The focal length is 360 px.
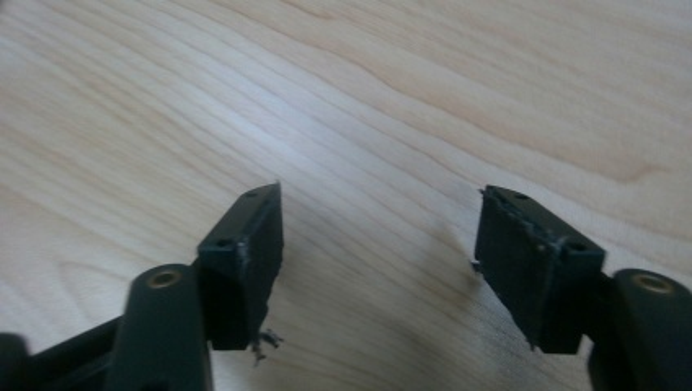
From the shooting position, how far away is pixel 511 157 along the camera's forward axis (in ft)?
0.410

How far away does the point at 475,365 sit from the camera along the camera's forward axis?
0.333 feet

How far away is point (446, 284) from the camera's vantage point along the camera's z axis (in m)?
0.109

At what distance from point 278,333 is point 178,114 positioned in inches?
3.34

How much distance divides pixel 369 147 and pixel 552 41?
3.59 inches

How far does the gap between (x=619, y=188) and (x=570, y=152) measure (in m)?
0.020

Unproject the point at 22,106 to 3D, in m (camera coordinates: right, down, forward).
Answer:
(-0.115, -0.032, 0.126)

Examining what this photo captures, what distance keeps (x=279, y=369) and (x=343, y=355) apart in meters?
0.018

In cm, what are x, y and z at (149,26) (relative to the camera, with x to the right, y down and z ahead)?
(-8.0, -6.8, 14.3)

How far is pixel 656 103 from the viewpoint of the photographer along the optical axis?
0.441 ft

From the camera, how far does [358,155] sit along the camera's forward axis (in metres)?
0.124

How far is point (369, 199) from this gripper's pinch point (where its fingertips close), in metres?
0.008

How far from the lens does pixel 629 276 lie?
0.065 m

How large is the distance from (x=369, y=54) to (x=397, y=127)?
1.36 inches

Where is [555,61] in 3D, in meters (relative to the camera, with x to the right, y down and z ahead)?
(0.084, -0.054, 0.141)

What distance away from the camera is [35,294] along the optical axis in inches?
4.20

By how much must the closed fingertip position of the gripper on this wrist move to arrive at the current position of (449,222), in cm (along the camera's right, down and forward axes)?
(2.5, 0.2, 0.4)

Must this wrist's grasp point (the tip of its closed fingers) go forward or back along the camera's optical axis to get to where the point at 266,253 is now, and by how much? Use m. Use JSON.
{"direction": "back", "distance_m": 0.032}

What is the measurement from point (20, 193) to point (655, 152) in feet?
0.724

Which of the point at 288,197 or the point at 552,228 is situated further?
the point at 288,197

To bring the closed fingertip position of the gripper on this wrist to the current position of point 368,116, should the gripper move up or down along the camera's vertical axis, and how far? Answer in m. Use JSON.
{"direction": "up", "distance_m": 0.035}

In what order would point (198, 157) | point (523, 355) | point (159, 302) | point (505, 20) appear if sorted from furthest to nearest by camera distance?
point (505, 20), point (198, 157), point (523, 355), point (159, 302)

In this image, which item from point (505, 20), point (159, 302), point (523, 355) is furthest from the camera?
point (505, 20)

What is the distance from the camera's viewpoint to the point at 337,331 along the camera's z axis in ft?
0.342

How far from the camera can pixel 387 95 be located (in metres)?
0.133

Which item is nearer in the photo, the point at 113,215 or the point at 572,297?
the point at 572,297
